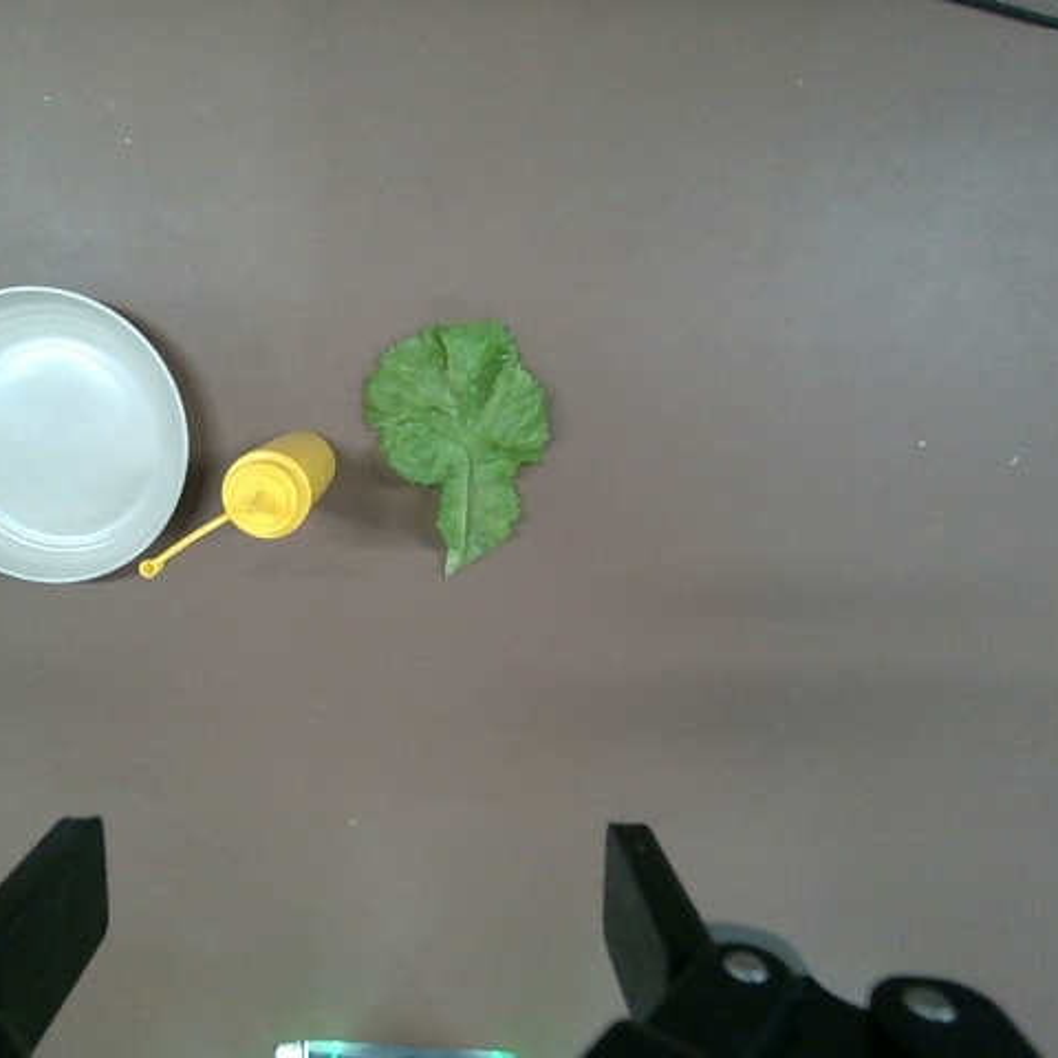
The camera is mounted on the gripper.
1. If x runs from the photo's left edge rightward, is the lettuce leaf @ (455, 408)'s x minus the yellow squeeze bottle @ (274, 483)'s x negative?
no
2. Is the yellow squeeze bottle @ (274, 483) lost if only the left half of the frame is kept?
no
